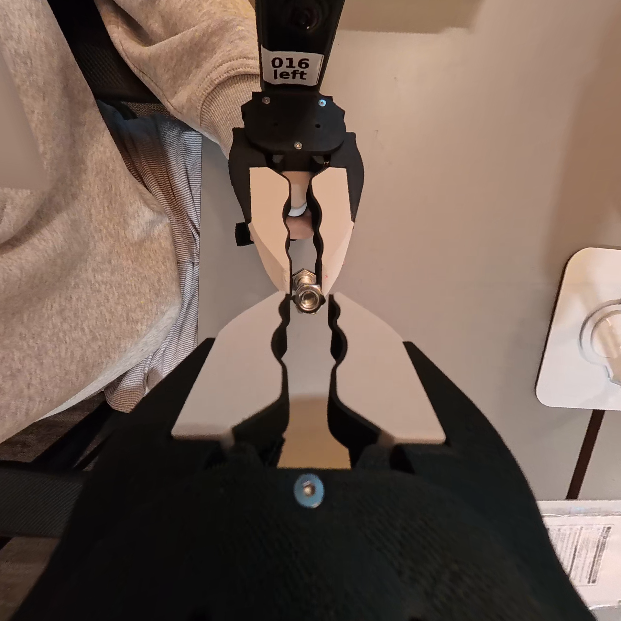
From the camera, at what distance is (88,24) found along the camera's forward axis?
0.253 metres

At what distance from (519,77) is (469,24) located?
0.272 ft

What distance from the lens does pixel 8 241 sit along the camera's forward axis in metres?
0.212

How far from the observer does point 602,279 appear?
351 mm

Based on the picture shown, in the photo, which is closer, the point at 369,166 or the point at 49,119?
the point at 49,119

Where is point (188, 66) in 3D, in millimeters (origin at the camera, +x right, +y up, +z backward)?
(-112, 225, -240)

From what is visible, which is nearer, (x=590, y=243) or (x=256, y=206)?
(x=256, y=206)

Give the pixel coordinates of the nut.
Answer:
[301,279]

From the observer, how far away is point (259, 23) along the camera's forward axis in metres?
0.144

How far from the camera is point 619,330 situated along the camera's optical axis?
35.7 cm

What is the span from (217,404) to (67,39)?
403 mm

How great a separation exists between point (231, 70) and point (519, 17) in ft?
1.099

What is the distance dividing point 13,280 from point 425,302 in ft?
1.359

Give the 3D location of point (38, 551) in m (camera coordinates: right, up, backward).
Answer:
(-1.274, -1.132, -1.222)

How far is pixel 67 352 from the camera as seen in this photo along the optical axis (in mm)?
225

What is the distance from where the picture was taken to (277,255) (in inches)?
6.66

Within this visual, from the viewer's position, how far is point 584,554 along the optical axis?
1.436 ft
